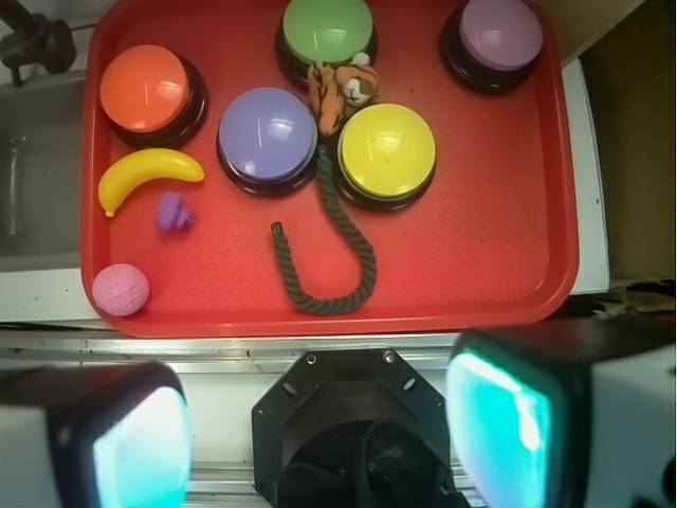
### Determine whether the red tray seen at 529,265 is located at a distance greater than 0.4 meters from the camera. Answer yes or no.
No.

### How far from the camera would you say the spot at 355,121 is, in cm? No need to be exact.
About 26 centimeters.

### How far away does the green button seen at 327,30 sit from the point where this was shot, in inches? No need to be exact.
About 10 inches.

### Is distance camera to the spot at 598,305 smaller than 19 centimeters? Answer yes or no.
No.

